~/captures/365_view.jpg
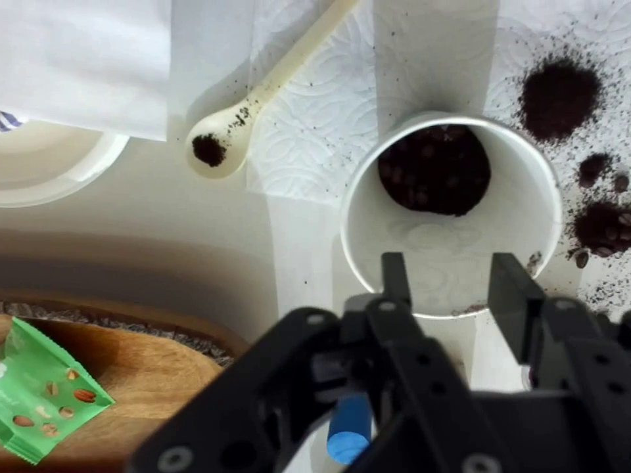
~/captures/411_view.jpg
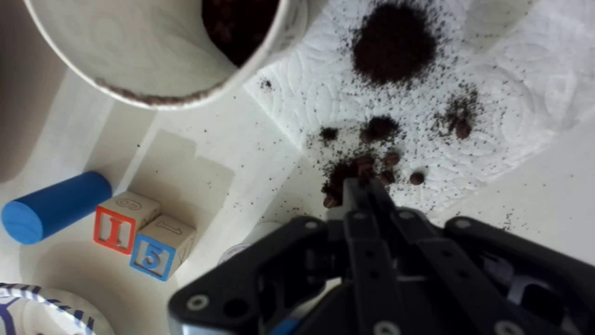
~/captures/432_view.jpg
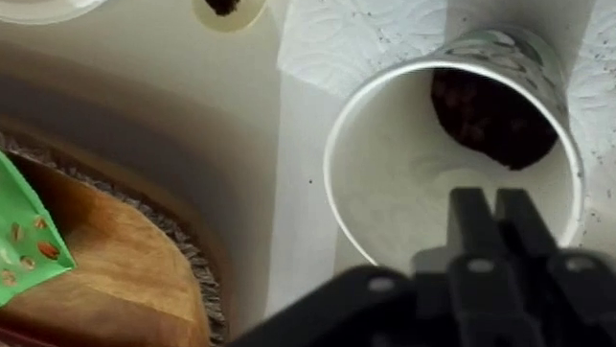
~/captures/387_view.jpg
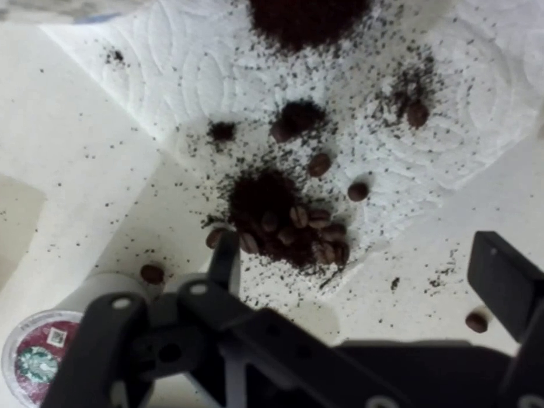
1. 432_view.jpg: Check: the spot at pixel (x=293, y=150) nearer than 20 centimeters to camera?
No
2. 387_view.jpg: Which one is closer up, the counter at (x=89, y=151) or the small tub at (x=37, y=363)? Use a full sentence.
Of the counter at (x=89, y=151) and the small tub at (x=37, y=363), the shallower in depth is the small tub.
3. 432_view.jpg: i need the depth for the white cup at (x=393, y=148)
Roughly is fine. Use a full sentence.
The camera sees the white cup at (x=393, y=148) at a depth of 30 centimeters.
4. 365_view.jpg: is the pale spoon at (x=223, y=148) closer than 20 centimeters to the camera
No
